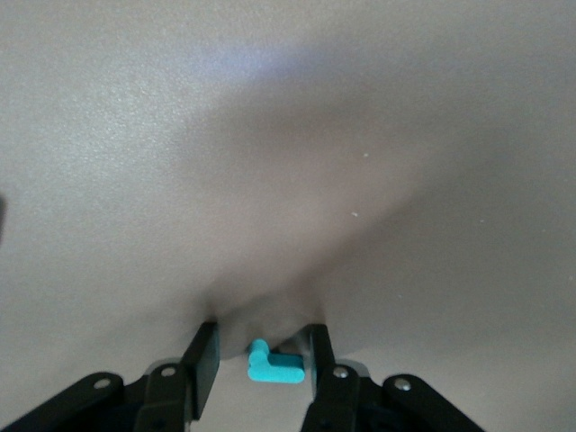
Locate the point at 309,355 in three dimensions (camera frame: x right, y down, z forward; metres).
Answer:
(0.009, 0.064, 0.159)

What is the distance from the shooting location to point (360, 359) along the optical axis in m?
0.160

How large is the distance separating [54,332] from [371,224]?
0.148m

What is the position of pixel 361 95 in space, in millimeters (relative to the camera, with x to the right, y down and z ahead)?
(26, -45, 129)

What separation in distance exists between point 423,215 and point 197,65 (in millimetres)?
104

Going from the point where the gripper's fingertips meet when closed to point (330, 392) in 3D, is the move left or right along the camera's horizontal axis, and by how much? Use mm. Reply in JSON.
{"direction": "right", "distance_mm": 23}

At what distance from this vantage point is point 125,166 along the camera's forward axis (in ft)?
0.444

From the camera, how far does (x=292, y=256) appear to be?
0.146 m

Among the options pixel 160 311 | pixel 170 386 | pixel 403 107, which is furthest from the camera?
pixel 160 311

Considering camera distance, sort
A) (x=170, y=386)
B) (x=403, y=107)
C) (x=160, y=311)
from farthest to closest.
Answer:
1. (x=160, y=311)
2. (x=403, y=107)
3. (x=170, y=386)

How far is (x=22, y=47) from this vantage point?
0.405 ft

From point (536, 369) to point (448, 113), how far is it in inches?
5.05

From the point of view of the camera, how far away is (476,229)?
143 mm

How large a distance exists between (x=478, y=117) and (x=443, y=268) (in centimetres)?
6.2

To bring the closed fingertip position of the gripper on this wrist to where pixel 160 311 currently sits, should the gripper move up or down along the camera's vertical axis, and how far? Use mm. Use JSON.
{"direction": "up", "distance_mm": 18}

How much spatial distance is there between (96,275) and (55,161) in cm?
4.9

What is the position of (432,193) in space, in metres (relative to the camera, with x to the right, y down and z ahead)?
(0.057, -0.010, 0.139)

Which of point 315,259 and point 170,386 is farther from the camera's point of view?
point 315,259

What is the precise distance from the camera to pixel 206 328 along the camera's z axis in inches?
5.90

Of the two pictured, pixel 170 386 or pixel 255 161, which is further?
pixel 255 161

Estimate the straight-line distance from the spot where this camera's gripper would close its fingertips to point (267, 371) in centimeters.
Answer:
1.5

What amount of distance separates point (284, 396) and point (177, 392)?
75 mm

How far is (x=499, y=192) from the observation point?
0.456 ft

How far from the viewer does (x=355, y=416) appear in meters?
0.095

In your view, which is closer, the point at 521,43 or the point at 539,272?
the point at 521,43

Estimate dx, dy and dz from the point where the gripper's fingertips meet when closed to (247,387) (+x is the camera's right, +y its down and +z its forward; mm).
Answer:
(-10, 21, 0)

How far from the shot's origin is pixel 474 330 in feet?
0.513
